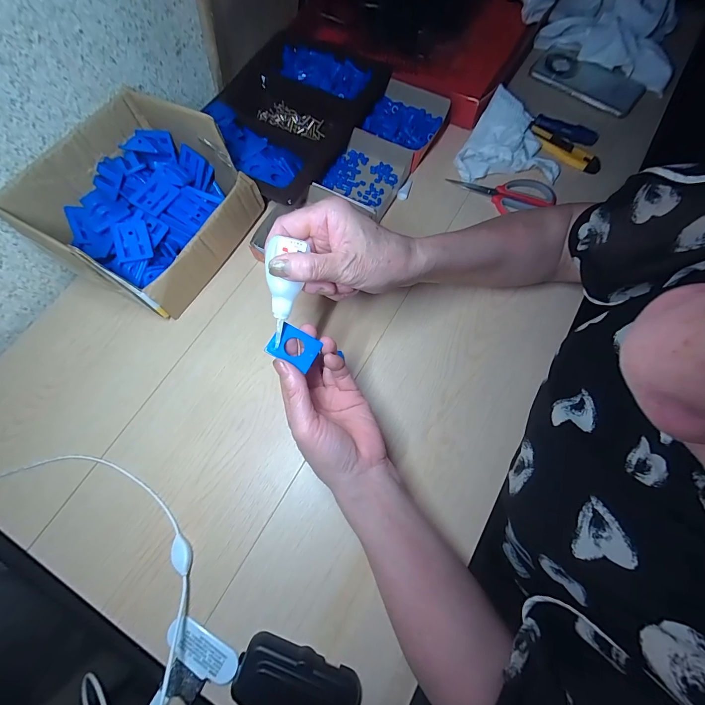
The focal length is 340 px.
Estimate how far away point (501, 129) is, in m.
0.477
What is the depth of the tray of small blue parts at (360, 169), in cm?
47.8
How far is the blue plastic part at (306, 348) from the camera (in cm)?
29.3
